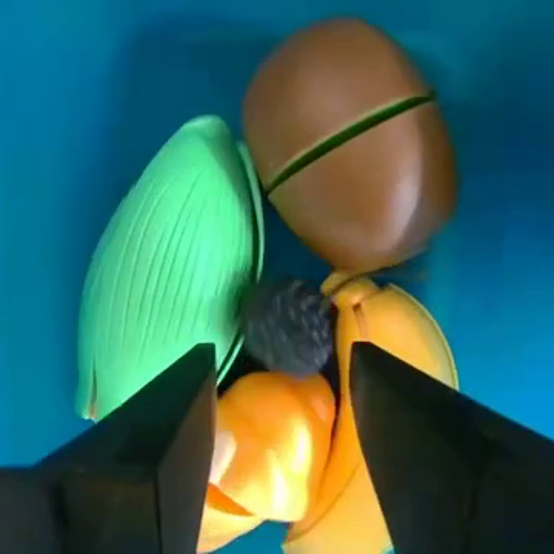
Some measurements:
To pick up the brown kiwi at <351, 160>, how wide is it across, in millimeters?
47 millimeters.
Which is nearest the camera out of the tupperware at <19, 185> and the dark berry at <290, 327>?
The dark berry.
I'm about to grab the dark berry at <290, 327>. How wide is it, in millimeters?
25 millimeters.
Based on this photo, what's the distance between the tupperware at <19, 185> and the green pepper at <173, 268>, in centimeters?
8.4 centimeters.
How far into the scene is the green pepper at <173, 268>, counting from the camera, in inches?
5.0 inches.
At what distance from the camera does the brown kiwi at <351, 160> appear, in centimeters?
12.0 centimeters.
